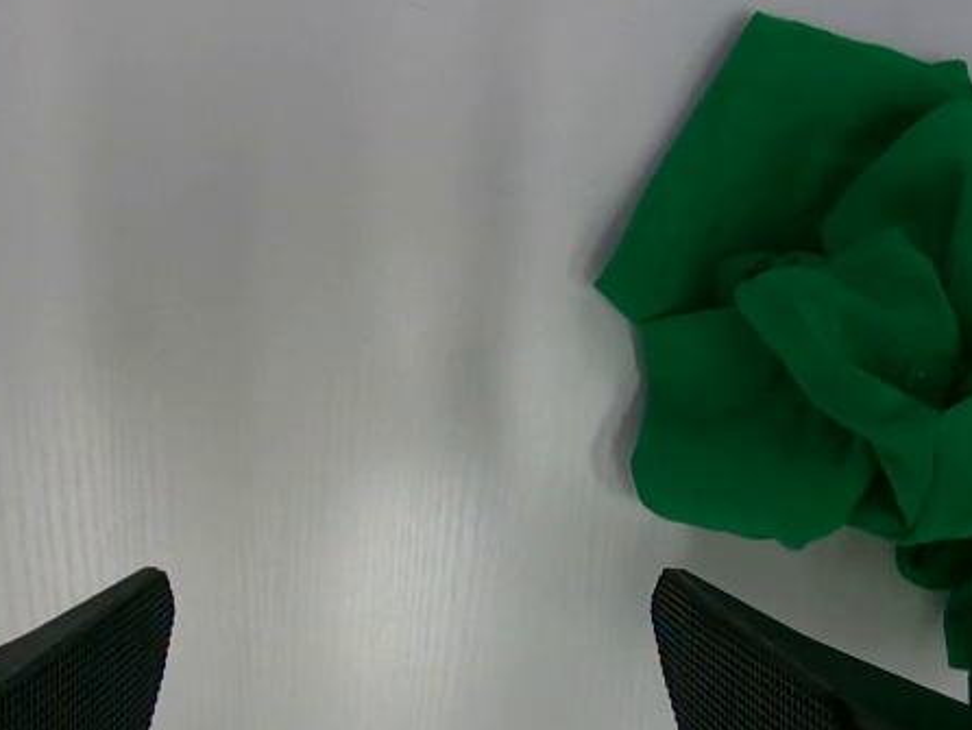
Input: How far to the left or right of where the gripper is pointing is the green cloth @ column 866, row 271? Report lengths in centimeters. A rough figure will do.
Output: right 13 centimeters
Input: How far ahead along the tool axis is the green cloth from the TCP? Report lengths in centimeters. A rough figure will do.
Output: 12 centimeters
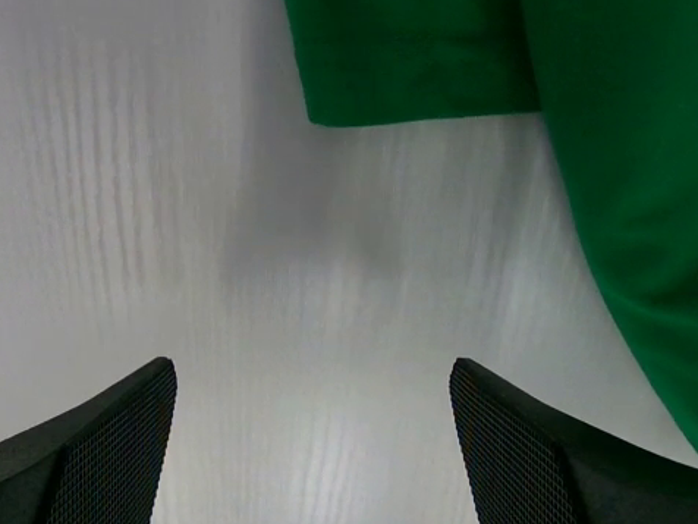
Input: How far to the left or right of where the gripper is pointing is the green cloth @ column 660, row 53? Report lengths in centimeters. A rough figure will do.
Output: right 8 centimeters
Input: How far ahead along the tool axis is the green cloth @ column 660, row 53 from the TCP? Report lengths in centimeters. A rough figure will do.
Output: 4 centimeters
